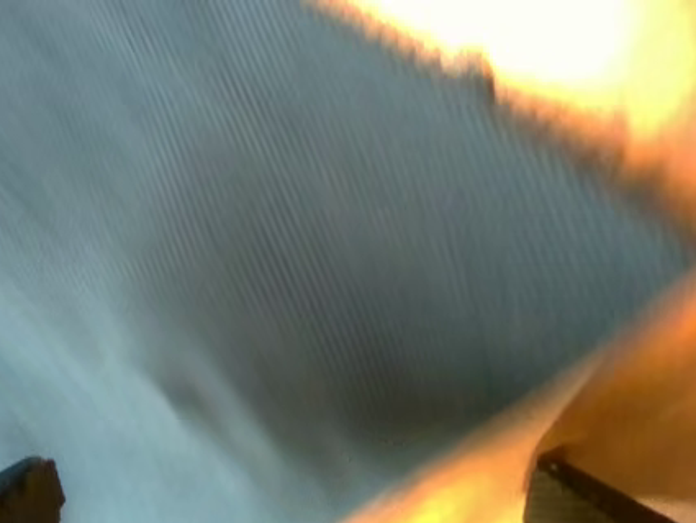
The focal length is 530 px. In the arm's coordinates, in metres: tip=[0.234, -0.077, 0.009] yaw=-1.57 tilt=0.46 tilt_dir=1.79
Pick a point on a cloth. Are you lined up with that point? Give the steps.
Cloth: at (192, 256)
Where the gripper would land: (338, 415)
Error right in the image ≈ -0.034 m
Error up in the image ≈ 0.029 m
Image right, in the arm's axes = (cos(yaw), sin(yaw)) = (cos(-1.57), sin(-1.57)) = (0.001, -1.000)
Image up, in the arm's axes = (-sin(yaw), cos(yaw)) = (1.000, 0.001)
Move = error right × image right + error up × image up = -0.034 × (0.001, -1.000) + 0.029 × (1.000, 0.001) = (0.029, 0.034) m
Goal = tip + move = (0.234, -0.077) + (0.029, 0.034) = (0.263, -0.043) m
Distance to move = √(0.029² + 0.034²) = 0.045 m
Lined up (within 0.02 m)? 0.045 ≥ 0.02, so no
